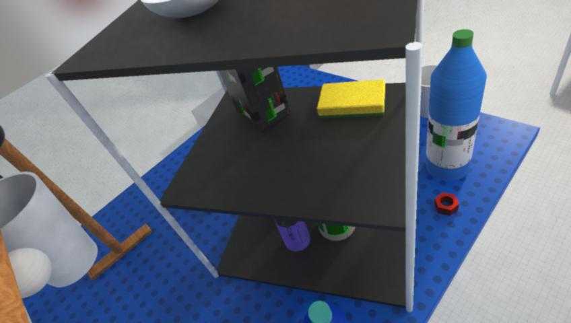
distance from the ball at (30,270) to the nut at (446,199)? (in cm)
67.5 cm.
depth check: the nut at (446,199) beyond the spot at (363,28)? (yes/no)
Yes.
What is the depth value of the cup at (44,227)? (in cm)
32.1 cm.
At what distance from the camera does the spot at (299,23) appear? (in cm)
31.9 cm.
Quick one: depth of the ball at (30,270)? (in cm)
27.6 cm.
